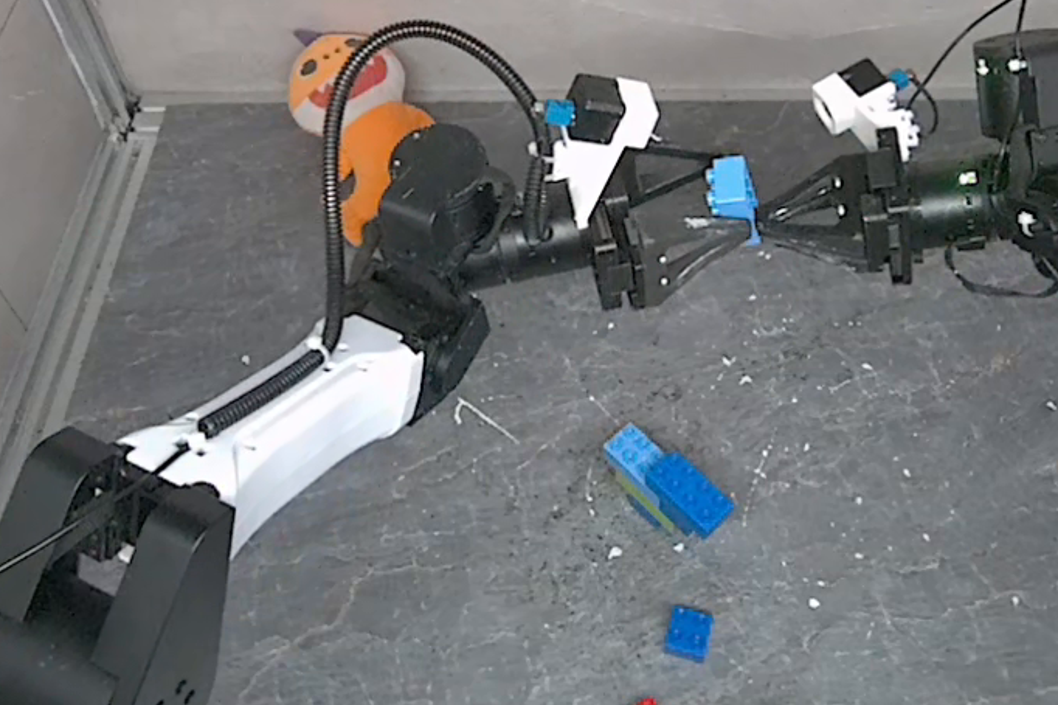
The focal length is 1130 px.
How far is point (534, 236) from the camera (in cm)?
69.8
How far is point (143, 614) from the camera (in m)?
0.455
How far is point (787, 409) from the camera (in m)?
0.993
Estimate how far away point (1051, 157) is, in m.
0.667
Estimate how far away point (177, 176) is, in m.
1.173
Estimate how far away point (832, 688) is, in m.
0.848
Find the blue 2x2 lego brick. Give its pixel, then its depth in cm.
(689, 634), 85.0 cm
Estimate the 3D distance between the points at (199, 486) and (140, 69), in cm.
85.1
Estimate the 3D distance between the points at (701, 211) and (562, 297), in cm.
38.4
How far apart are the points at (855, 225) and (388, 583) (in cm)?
47.7
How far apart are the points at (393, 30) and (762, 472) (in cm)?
53.1
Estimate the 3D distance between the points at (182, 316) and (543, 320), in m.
0.341
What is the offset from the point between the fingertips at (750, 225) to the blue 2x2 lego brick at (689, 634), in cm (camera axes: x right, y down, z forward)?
-3.2, 30.9, 10.0
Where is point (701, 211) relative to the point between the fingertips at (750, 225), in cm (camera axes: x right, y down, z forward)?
-3.6, -1.0, -4.6
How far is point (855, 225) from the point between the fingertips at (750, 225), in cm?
7.4
